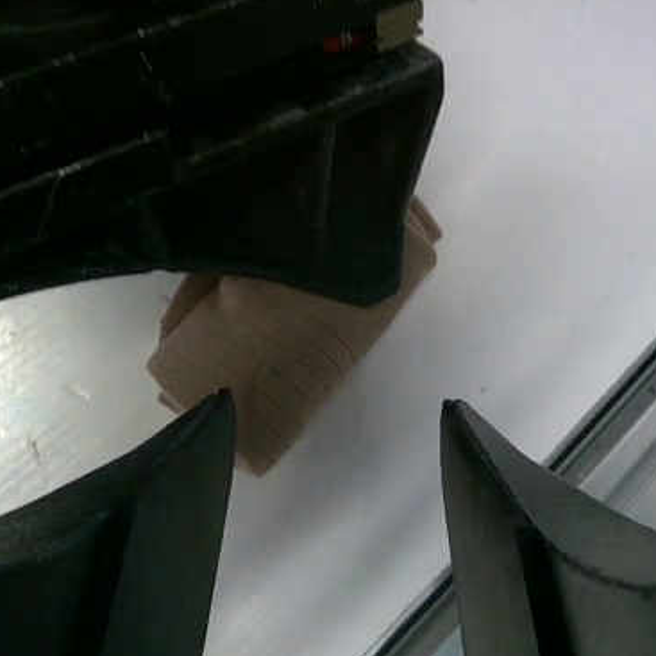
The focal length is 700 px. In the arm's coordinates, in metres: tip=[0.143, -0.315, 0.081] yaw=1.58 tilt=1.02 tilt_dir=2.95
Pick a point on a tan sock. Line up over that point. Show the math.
Tan sock: at (281, 345)
Where the gripper would land: (294, 408)
Gap right in the picture: about -0.005 m
Gap up in the picture: about 0.016 m
Picture right, in the arm's axes = (cos(yaw), sin(yaw)) = (cos(1.58), sin(1.58)) = (-0.009, 1.000)
Picture up, in the arm's axes = (-sin(yaw), cos(yaw)) = (-1.000, -0.009)
Move = gap right * picture right + gap up * picture up = -0.005 * (-0.009, 1.000) + 0.016 * (-1.000, -0.009) = (-0.016, -0.005) m
Goal = tip + move = (0.143, -0.315) + (-0.016, -0.005) = (0.127, -0.320) m
Length of the move = sqrt((-0.016)^2 + (-0.005)^2) = 0.017 m
Already lined up (within 0.02 m)? 0.017 < 0.02, so yes
